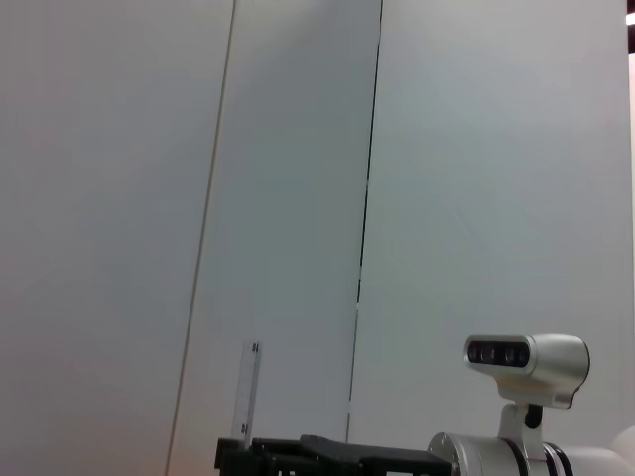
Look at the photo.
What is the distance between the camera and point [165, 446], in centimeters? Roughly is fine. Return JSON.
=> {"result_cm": 61}
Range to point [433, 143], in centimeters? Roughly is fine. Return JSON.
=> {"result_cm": 101}
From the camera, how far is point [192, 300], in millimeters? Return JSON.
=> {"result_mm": 645}
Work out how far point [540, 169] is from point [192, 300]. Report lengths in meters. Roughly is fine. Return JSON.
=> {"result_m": 0.58}
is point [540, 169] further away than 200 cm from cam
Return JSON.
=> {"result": false}
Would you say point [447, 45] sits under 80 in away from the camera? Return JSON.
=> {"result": true}
